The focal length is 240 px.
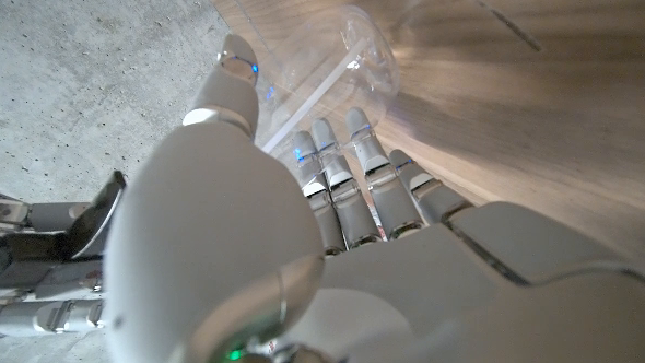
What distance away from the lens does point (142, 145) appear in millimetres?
561

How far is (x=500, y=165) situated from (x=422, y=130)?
5.7 centimetres

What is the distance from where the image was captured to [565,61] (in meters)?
0.086

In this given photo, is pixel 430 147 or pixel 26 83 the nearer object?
pixel 430 147

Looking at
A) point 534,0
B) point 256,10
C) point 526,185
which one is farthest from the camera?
point 256,10

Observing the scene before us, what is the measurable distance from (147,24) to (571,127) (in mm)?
653

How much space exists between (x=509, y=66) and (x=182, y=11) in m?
0.612

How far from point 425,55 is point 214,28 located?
56.0 centimetres

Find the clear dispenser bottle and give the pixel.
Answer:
(338, 67)

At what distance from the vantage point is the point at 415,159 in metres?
0.228

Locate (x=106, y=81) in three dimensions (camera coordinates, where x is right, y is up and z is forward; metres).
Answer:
(-0.443, 0.188, 0.488)

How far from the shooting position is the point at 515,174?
14.0 centimetres

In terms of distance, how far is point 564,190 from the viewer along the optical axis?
121 mm

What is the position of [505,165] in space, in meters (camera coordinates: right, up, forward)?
(0.104, 0.008, 0.142)

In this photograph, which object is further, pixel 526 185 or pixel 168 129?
pixel 168 129

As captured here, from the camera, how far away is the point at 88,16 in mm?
442

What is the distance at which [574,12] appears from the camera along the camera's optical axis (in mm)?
76

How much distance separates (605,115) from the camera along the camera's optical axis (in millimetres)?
87
